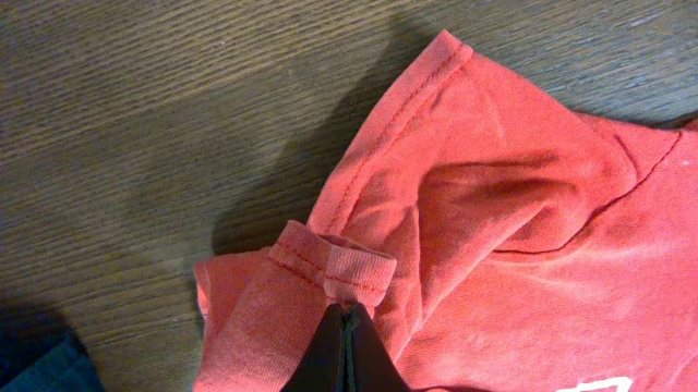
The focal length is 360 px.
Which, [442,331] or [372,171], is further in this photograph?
[442,331]

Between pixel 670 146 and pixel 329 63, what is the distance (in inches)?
5.64

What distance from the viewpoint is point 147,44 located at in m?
0.149

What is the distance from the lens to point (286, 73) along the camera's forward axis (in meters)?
0.148

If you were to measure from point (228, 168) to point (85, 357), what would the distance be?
0.133 metres

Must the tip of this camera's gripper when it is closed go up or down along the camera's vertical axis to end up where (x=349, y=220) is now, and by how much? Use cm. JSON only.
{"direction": "up", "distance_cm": 2.4}

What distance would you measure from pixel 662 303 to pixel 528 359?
0.212 ft

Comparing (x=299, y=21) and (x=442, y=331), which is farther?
(x=442, y=331)

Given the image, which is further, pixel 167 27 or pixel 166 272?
pixel 166 272

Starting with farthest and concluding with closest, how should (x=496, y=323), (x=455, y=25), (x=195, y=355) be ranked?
(x=195, y=355) → (x=496, y=323) → (x=455, y=25)

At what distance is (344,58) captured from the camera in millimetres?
145

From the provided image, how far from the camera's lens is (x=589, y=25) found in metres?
0.136

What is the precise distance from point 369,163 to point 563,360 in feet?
0.444

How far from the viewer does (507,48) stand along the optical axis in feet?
0.460

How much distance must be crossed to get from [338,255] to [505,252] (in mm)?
79

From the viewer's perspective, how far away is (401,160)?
145 millimetres

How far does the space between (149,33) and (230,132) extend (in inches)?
2.05

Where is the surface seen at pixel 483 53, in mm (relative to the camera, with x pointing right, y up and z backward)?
(53, 57, -141)

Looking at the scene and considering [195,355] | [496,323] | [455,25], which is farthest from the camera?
[195,355]

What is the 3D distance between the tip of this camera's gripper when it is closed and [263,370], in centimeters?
4.8

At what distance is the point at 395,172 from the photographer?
145 millimetres

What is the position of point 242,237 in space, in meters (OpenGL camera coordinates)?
(-0.051, -0.019, -0.168)

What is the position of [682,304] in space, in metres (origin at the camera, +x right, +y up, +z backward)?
(0.150, -0.049, -0.159)

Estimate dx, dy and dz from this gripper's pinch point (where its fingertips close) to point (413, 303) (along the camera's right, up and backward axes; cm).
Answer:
(2.8, -1.1, -5.5)

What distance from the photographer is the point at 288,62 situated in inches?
5.79

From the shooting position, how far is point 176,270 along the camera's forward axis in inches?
6.90

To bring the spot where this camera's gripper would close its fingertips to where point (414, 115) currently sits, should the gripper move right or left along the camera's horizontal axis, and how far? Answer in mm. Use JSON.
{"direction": "right", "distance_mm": 26}
